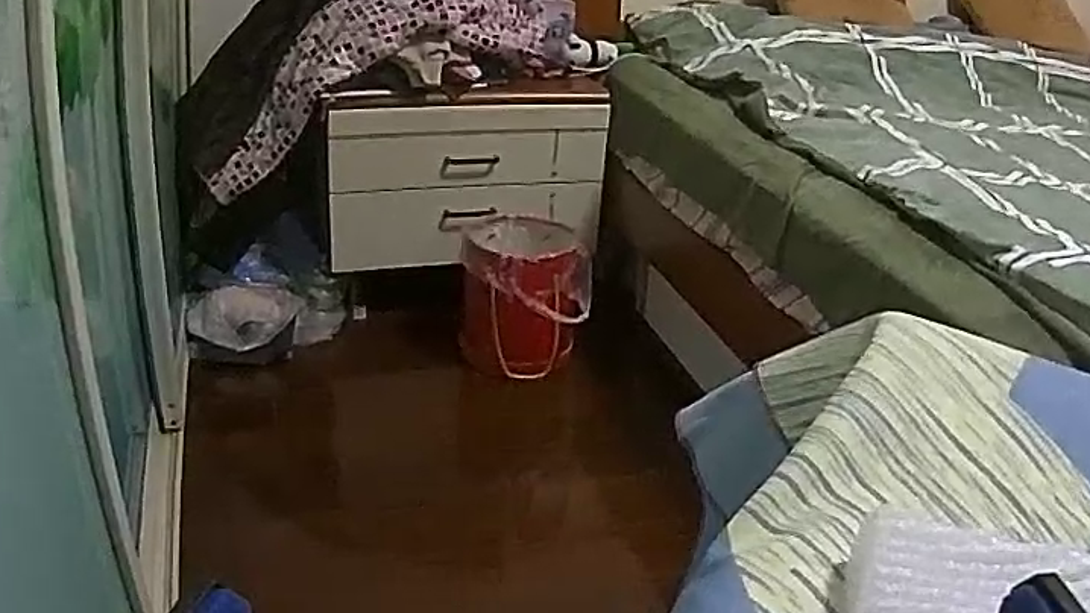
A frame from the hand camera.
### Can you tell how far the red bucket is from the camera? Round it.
Roughly 1.8 meters from the viewpoint.

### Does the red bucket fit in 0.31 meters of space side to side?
Yep.

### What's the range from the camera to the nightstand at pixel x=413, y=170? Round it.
About 1.8 meters.

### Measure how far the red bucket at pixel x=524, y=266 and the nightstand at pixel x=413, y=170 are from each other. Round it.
Around 0.3 meters.

